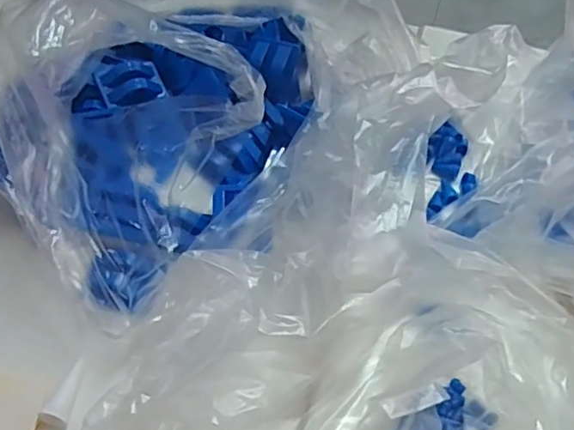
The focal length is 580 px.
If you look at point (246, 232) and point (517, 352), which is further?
point (246, 232)

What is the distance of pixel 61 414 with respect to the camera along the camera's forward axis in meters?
0.280

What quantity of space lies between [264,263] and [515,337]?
0.392ft

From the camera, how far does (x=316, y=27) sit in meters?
0.402

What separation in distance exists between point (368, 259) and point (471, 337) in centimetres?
5.5

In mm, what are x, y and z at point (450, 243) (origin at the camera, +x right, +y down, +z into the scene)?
(79, 14, 292)

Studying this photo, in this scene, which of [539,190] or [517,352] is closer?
[517,352]

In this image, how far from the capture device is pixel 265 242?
328mm

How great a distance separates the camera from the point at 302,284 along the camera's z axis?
0.273 meters

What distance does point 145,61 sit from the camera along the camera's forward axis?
404 millimetres

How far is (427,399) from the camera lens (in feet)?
0.914

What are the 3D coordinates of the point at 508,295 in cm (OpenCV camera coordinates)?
(10.0, 3.7, 27.6)

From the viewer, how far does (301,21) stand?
0.398 m

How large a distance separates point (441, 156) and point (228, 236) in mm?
157

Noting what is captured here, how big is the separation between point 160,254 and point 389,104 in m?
0.133

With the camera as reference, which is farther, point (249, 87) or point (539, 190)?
point (539, 190)

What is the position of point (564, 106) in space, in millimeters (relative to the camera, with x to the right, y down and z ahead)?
(163, -64, 362)

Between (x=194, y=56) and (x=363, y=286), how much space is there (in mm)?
137

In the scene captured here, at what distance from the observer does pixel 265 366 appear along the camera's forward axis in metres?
0.289

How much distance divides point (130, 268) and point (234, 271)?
0.187 ft

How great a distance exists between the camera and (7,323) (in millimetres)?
318
